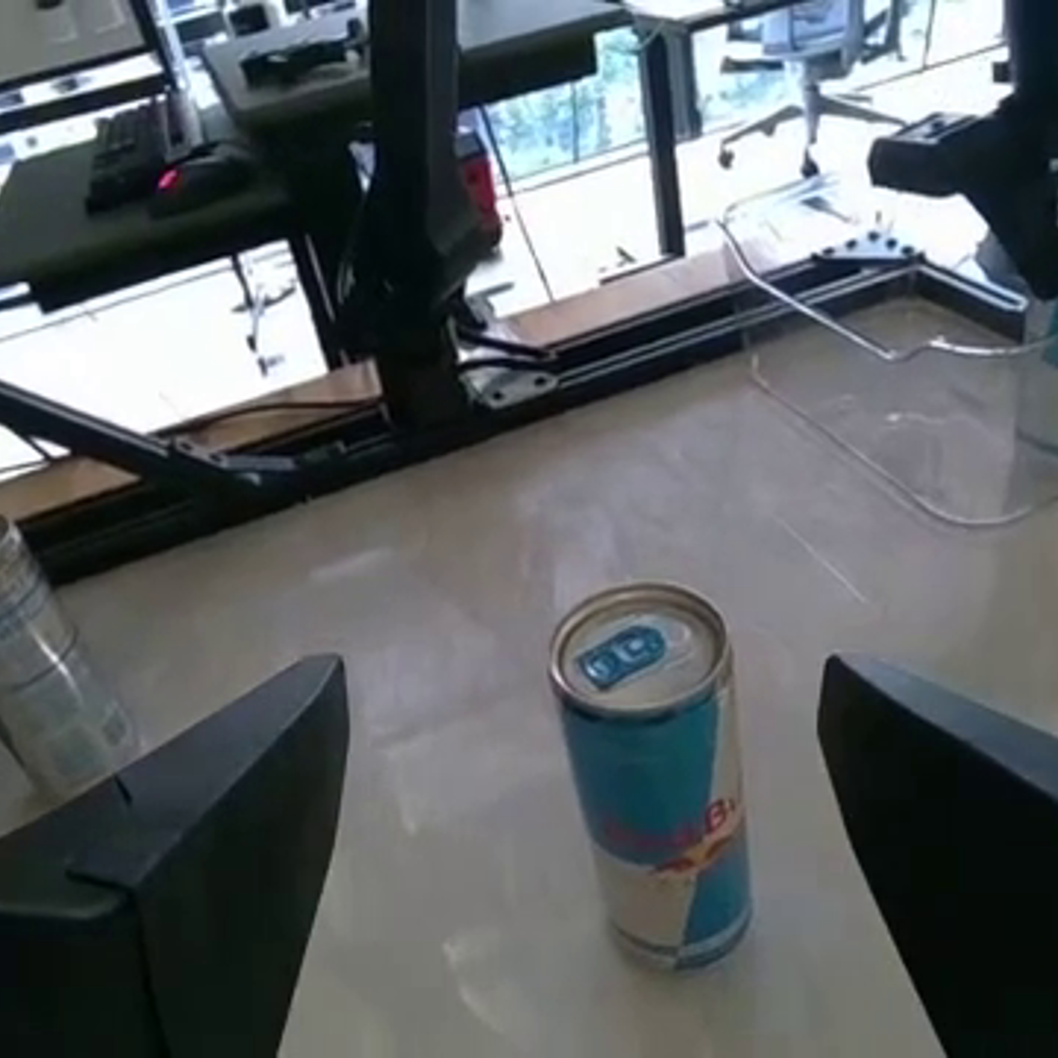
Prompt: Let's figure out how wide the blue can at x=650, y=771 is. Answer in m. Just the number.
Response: 0.050

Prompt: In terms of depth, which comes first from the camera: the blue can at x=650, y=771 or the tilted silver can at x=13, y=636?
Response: blue can

